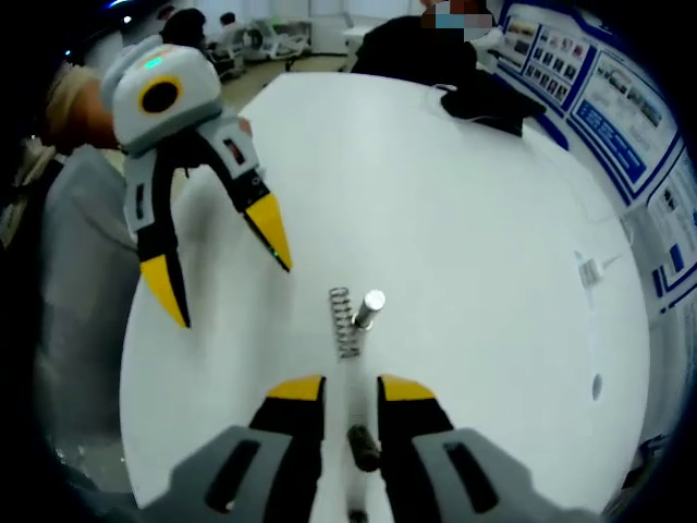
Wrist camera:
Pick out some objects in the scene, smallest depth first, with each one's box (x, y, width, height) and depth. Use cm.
- black cylindrical part: [347, 425, 33, 48]; 9.1 cm
- silver metal pin: [353, 290, 33, 40]; 12.0 cm
- metal spring: [329, 288, 30, 70]; 17.4 cm

